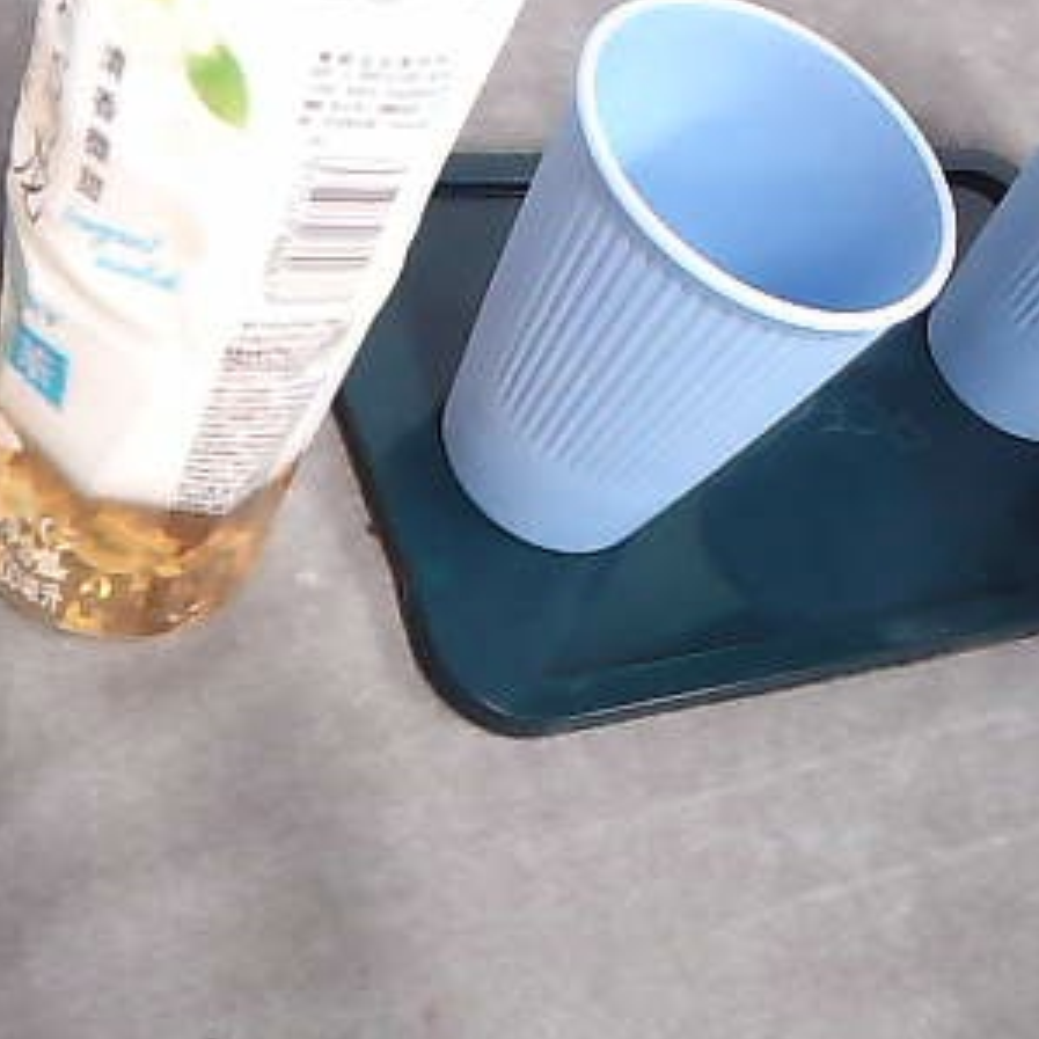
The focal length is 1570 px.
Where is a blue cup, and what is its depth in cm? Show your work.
Pixel: (738, 217)
Edge pixels: (612, 545), (815, 35)
Size in pixels = √((815 − 612)² + (545 − 35)²) = 549 px
Real size ≈ 12.5 cm
Distance from the camera = focal length × real size / size in pixels = 1570 × 12.5 / 549 = 35.7 cm
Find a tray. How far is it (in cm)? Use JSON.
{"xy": [891, 529], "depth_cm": 43.9}
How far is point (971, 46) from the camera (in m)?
0.576
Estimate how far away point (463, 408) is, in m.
0.375
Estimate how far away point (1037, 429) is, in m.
0.474
